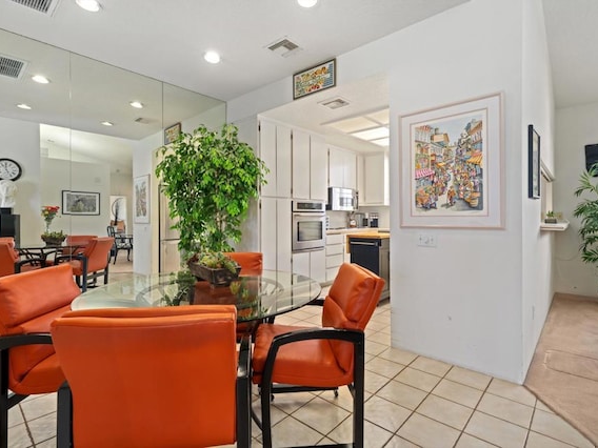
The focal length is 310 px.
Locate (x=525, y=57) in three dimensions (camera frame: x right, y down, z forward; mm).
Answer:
(1593, -1173, 2234)

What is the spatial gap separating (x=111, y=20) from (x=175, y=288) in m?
2.27

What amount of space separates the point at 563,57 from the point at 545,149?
3.72 ft

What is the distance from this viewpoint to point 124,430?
2.92ft

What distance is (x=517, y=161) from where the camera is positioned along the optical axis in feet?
7.18

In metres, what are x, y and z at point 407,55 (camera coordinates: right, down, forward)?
(0.93, -1.44, 2.69)

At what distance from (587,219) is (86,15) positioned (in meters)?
6.03

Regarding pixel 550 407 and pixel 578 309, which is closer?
pixel 550 407

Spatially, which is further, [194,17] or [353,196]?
[353,196]

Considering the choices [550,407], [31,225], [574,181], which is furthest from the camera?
[574,181]

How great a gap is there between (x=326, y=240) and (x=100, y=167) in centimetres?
333

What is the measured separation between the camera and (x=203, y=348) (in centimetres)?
85

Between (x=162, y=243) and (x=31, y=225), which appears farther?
(x=162, y=243)

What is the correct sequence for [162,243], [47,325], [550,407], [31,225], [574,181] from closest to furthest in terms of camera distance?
1. [47,325]
2. [550,407]
3. [31,225]
4. [162,243]
5. [574,181]

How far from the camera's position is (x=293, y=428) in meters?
1.73

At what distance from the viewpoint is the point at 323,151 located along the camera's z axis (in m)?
5.12

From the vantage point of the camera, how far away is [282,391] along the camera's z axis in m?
1.63

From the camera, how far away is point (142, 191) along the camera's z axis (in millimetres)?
3690

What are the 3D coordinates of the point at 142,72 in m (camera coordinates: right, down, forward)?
(-1.75, -1.70, 3.45)

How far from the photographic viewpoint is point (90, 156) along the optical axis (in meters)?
3.32

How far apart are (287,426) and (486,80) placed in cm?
266

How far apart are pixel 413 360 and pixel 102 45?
3953mm

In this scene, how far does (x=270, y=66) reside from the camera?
3341 mm
